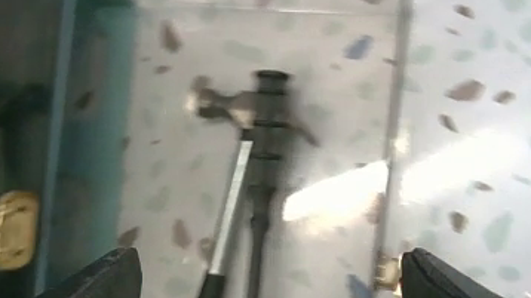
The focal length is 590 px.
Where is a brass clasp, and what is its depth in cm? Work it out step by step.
Pixel: (8, 229)
Edges: (1, 272), (10, 191)
Apparent size = √((10 - 1)² + (272 - 191)²) = 81 px
Physical size ≈ 4.0 cm
Depth = focal length · physical size / apparent size = 590 · 4.0 / 81 = 29.1 cm
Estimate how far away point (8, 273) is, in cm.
30.5
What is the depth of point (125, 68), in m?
0.420
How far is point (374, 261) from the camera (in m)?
0.367
